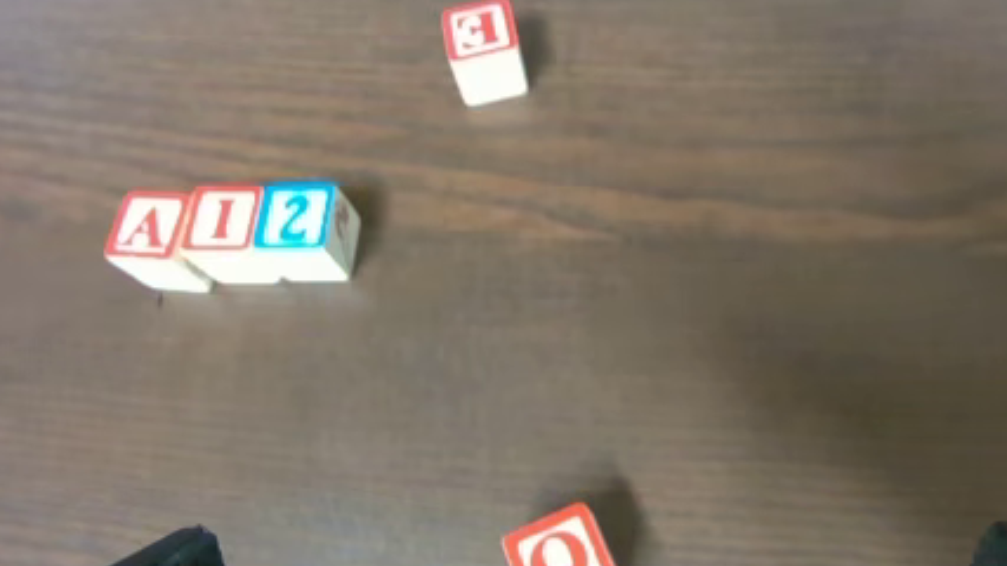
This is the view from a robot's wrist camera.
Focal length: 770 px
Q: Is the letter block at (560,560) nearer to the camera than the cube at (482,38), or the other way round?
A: the letter block
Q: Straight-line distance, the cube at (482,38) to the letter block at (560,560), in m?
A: 0.214 m
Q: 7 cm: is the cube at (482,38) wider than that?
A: no
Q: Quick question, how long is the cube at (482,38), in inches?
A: 1.7 in
